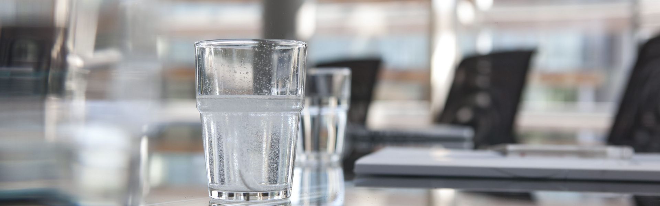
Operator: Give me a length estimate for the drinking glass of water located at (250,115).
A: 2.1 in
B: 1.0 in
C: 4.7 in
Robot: C
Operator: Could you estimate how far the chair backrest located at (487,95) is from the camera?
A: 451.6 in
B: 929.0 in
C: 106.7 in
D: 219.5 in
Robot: C
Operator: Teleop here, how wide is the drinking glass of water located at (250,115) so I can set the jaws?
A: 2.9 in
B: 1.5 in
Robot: A
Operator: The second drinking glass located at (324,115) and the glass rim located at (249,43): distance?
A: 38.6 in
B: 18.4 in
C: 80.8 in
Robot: B
